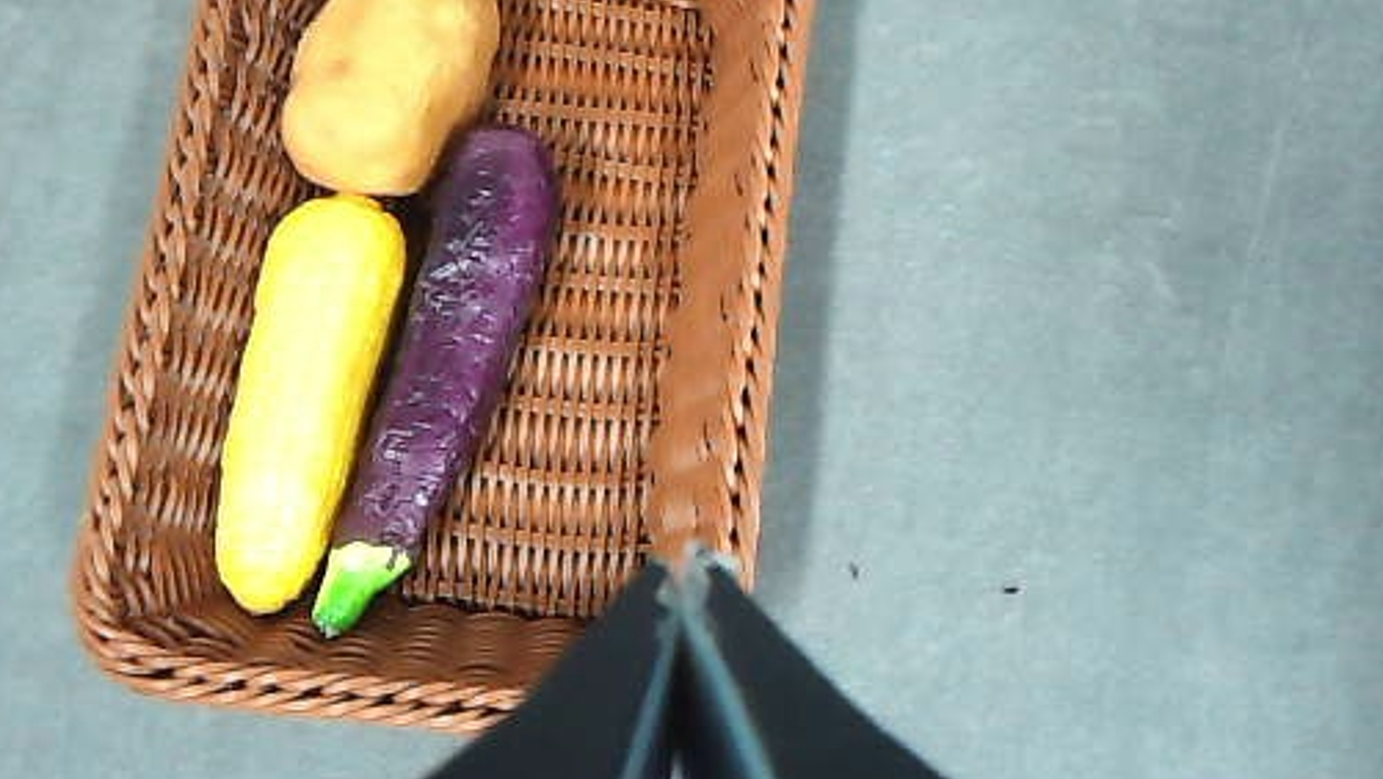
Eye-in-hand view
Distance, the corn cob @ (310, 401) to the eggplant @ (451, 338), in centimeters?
4.6
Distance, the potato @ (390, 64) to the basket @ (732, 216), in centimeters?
11.9
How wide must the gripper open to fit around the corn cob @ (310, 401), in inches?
1.5
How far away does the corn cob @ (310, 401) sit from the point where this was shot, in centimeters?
37.9
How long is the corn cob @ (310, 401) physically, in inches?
5.2
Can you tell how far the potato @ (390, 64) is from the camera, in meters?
0.395
